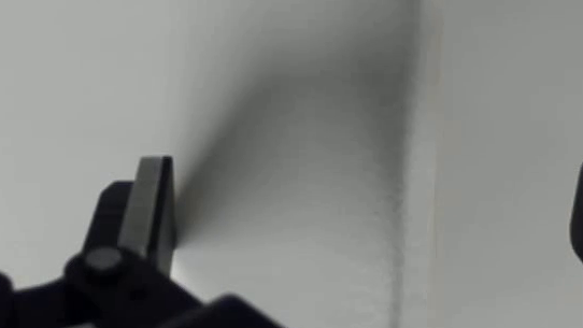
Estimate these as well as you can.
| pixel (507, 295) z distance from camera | 502 mm |
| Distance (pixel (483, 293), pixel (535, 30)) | 208 mm |
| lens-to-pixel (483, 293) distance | 500 mm |
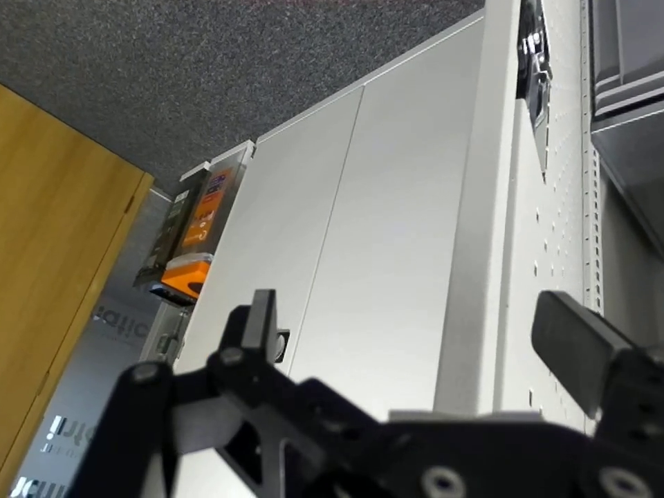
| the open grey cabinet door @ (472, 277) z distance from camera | 196 mm |
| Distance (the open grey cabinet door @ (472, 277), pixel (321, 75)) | 1654 mm |
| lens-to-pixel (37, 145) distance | 2275 mm |
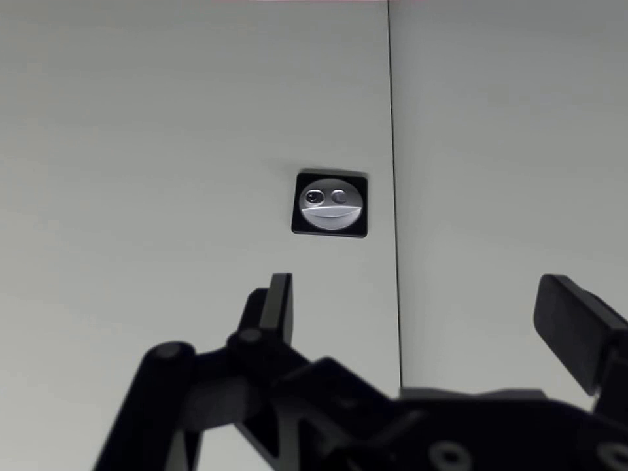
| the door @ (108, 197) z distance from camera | 525 mm |
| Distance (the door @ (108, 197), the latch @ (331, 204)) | 258 mm |
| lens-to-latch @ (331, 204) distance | 516 mm |
